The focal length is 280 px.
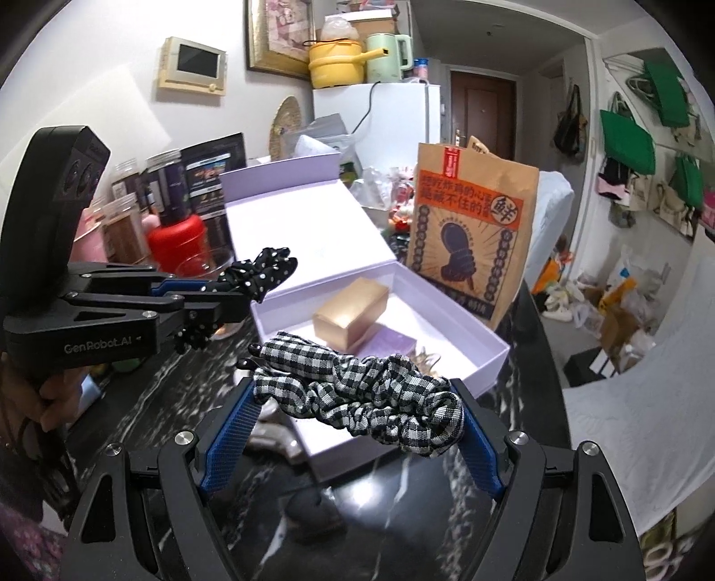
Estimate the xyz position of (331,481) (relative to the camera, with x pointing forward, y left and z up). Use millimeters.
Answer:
(207, 18, -155)

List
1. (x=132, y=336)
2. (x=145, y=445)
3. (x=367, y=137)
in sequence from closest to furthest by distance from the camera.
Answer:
(x=132, y=336)
(x=145, y=445)
(x=367, y=137)

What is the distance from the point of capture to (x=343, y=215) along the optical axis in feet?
1.438

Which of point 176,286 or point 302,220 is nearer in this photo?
point 176,286

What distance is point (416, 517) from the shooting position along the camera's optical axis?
0.572 ft

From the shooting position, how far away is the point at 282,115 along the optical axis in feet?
1.991

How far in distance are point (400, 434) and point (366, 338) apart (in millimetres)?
242

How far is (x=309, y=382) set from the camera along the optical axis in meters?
0.108

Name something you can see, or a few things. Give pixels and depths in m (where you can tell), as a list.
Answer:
- black-and-white gingham scrunchie (358, 385): 0.100 m
- small purple block (393, 347)
- box tray (492, 353)
- polka-dot scrunchie (264, 271): 0.165 m
- gold box (353, 313): 0.298 m
- dark marble table (402, 514): 0.178 m

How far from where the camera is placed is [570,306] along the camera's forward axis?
1.433m

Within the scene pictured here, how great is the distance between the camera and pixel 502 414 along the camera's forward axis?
0.247 meters

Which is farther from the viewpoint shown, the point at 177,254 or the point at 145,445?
the point at 177,254

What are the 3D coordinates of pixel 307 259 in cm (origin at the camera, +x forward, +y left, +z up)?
(37.9, 6.3, 6.4)

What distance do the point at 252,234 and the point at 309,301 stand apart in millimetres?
140

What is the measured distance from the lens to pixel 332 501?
168mm

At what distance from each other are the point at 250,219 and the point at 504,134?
3835mm

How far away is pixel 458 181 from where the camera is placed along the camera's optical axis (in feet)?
0.937

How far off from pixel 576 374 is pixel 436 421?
1402 mm
